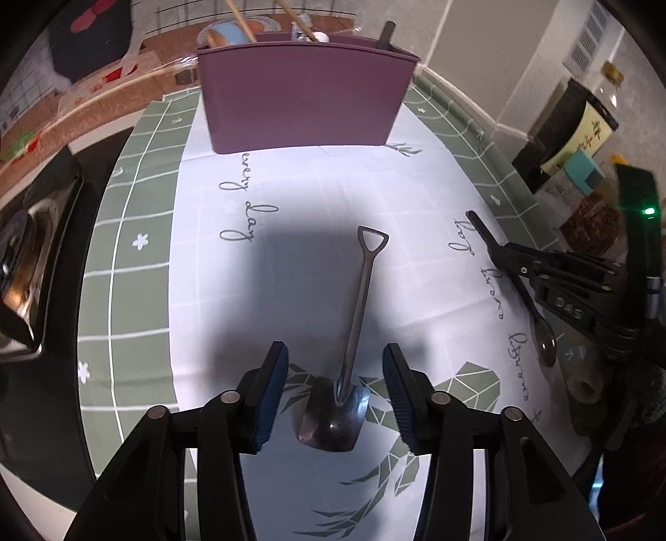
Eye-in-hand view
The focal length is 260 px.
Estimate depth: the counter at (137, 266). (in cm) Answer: roughly 14.3 centimetres
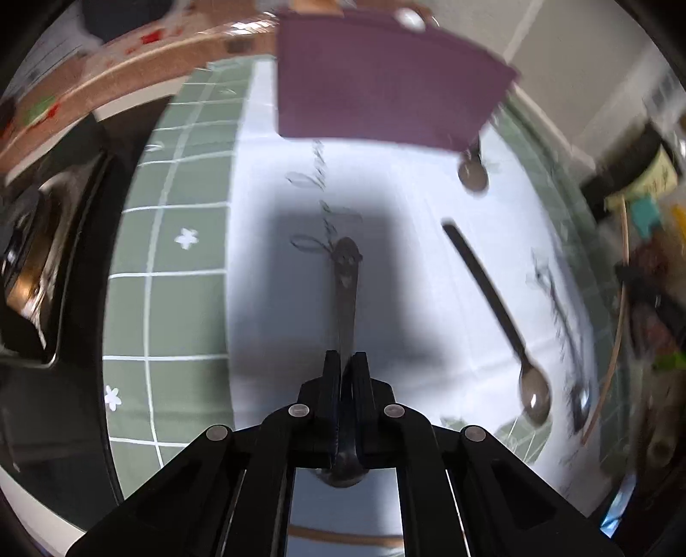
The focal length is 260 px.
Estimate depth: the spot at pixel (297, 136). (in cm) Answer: roughly 17.8 centimetres
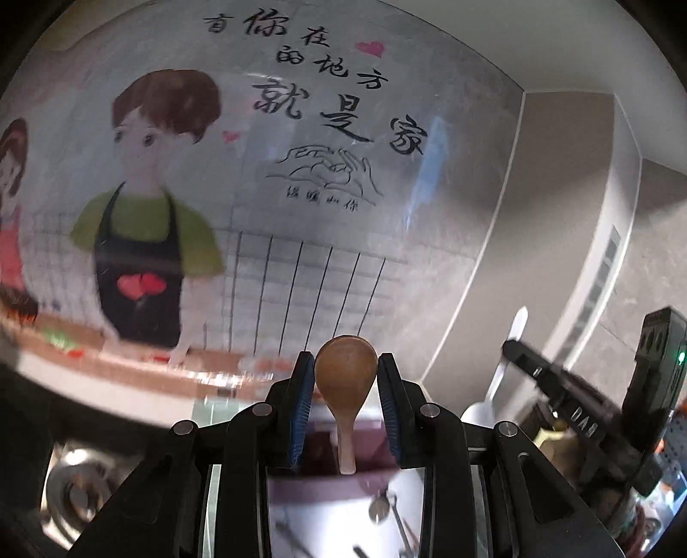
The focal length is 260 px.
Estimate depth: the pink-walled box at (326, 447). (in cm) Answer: roughly 31.2 centimetres
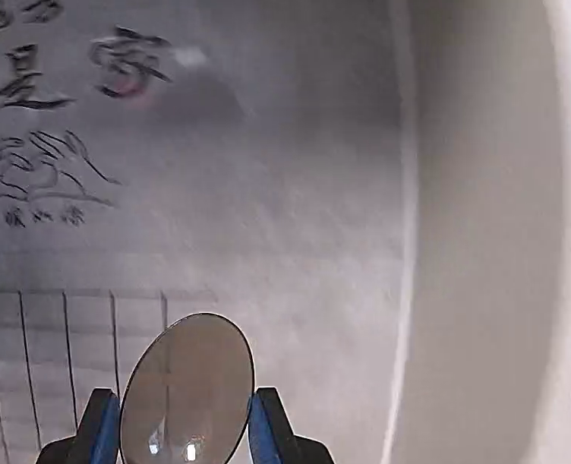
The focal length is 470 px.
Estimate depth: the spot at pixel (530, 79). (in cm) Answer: roughly 17.3 centimetres
